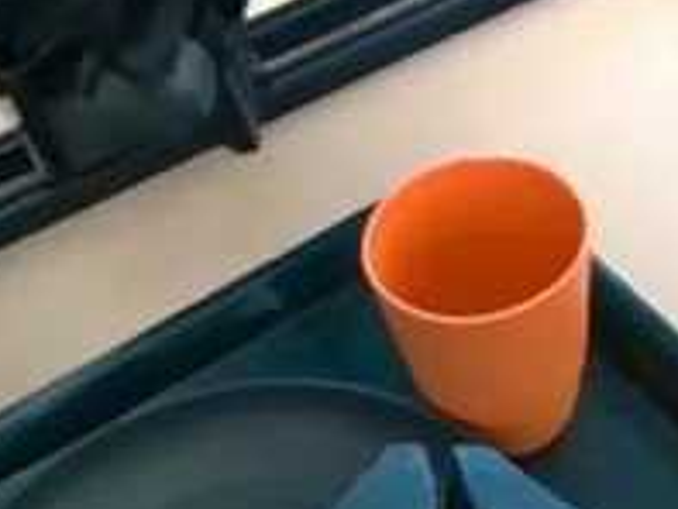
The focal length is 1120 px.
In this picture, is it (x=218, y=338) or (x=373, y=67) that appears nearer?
(x=218, y=338)

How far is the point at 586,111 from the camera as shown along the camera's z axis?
578mm

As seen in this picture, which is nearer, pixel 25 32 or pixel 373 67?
pixel 25 32

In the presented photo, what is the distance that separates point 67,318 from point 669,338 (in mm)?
290

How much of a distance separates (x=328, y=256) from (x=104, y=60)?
158 millimetres

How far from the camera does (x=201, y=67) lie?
17.37 inches

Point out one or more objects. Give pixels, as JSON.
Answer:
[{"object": "cup", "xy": [486, 297]}]

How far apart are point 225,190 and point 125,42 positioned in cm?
18.8

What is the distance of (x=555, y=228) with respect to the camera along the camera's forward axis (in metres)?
0.419

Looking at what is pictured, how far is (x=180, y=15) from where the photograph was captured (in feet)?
1.370

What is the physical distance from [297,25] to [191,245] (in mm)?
164

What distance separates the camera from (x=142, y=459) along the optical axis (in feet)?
1.587

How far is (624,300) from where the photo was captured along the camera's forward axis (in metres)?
0.467

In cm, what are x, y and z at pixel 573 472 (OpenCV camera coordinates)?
(9.2, 8.6, 43.7)

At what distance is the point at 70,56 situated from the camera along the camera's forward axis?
559mm

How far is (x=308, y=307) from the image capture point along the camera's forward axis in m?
0.531

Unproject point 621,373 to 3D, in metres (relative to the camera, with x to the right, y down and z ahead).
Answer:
(0.117, 0.049, 0.463)
